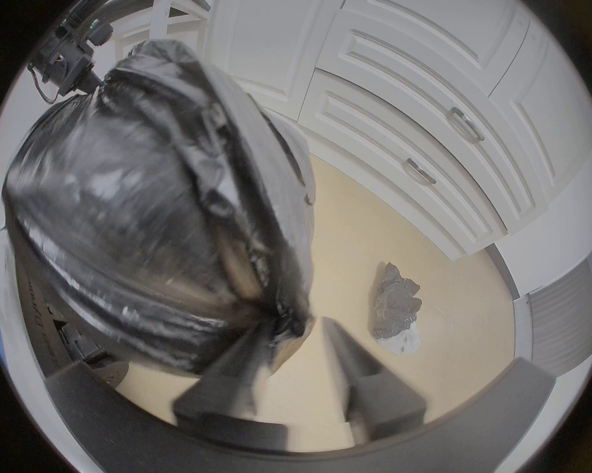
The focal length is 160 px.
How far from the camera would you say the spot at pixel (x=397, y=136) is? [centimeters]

About 34.2 cm.

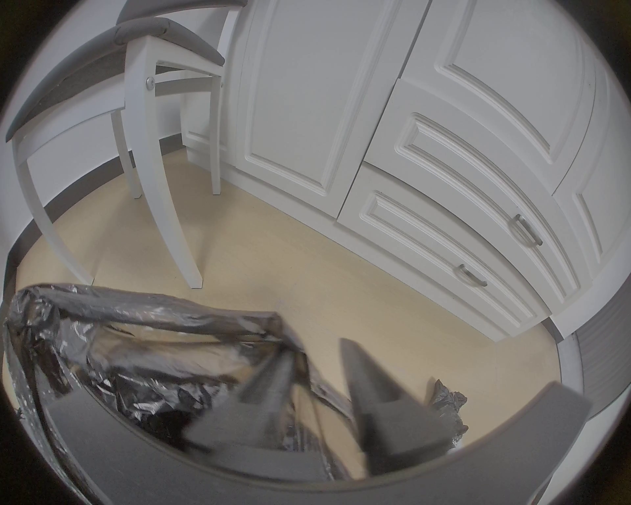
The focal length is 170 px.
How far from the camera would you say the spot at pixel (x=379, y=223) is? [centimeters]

About 41.5 cm.

